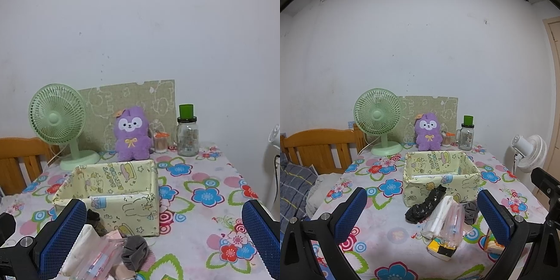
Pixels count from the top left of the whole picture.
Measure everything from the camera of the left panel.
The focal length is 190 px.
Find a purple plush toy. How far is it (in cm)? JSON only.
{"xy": [132, 135], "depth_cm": 68.8}
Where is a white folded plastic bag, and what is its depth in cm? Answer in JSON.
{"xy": [78, 247], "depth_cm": 22.4}
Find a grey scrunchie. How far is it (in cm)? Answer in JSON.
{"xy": [134, 249], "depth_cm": 25.7}
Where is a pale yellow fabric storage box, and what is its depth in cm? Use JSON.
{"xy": [115, 198], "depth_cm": 30.1}
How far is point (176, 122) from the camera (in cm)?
80.5
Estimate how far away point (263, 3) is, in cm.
61.8
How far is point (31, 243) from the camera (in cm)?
6.0
